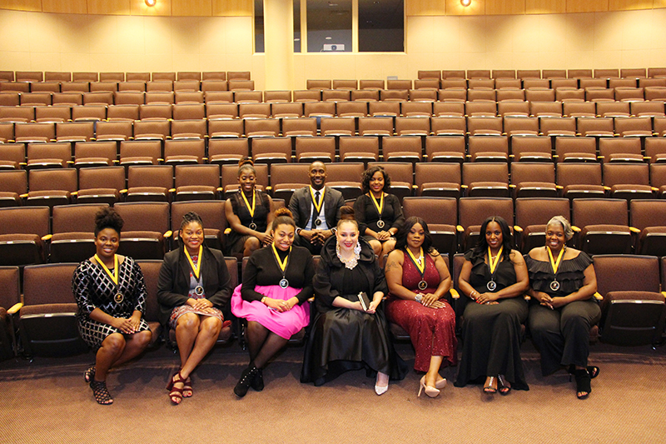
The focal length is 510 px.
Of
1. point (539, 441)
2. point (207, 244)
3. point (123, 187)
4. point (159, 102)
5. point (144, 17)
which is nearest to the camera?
point (539, 441)

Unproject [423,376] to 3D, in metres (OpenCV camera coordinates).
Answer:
(0.45, 0.77, 2.54)

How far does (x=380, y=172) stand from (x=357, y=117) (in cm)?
228

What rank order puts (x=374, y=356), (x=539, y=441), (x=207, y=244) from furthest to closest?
(x=207, y=244) > (x=374, y=356) > (x=539, y=441)

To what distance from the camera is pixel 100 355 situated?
239cm

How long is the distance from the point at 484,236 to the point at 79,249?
96.1 inches

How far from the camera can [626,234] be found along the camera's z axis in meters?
3.25

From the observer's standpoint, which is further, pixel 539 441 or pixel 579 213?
pixel 579 213

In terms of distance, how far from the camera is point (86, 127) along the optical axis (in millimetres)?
5352

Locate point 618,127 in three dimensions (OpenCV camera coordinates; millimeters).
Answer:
(2976, -979, 5316)

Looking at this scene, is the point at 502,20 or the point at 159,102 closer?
the point at 159,102

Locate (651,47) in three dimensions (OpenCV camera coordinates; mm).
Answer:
(5751, -3158, 9227)

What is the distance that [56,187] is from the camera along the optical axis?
13.1 ft

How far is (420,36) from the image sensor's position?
955 centimetres

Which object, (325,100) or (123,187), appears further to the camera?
(325,100)

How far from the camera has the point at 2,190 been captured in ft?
13.0

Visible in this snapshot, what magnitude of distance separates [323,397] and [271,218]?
1297 mm

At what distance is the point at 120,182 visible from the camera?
4074mm

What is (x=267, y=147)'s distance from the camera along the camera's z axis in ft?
15.5

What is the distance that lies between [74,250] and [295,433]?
6.37ft

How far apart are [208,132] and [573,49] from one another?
729 centimetres

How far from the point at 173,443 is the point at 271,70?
6304 mm

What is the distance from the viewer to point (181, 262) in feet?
8.70
